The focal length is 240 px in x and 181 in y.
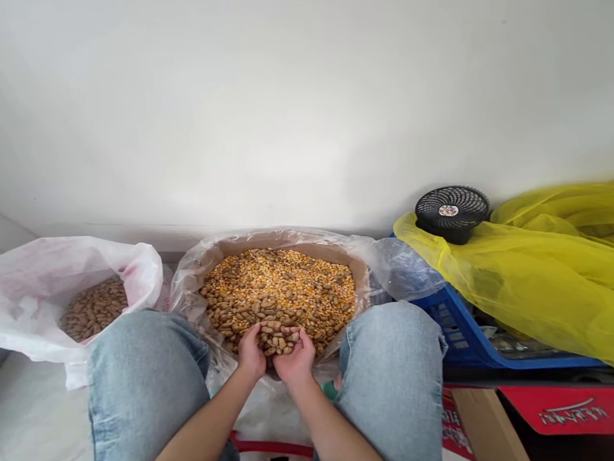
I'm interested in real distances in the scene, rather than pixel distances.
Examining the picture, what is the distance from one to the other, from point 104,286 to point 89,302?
76 mm

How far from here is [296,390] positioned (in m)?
0.36

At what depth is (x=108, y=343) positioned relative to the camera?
11.06 inches

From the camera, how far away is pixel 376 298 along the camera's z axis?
58.6 centimetres

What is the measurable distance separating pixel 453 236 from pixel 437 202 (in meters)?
0.11

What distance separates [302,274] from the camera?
72.8 cm

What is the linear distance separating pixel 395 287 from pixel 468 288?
13.1cm

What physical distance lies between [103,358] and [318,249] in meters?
0.58

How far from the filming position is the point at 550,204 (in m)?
0.65

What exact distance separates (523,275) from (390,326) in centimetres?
34.7

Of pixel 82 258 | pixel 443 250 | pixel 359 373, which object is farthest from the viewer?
pixel 82 258

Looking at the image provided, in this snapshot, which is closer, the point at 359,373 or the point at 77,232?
the point at 359,373

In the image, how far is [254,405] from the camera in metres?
0.60

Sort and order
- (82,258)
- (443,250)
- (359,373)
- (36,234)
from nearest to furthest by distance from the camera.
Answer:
(359,373) → (443,250) → (82,258) → (36,234)

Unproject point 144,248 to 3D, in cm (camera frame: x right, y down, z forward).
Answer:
(-42.6, 6.2, 59.8)

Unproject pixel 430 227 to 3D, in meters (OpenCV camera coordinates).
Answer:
(0.307, -0.005, 0.649)

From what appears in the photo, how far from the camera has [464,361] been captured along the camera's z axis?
1.577 feet

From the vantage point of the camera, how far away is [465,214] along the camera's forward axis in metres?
0.60

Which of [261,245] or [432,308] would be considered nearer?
[432,308]

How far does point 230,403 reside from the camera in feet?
1.01

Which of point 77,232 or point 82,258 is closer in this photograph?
point 82,258

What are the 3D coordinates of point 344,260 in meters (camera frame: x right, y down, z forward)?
(0.111, 0.124, 0.753)

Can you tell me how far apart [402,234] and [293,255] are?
1.098 feet
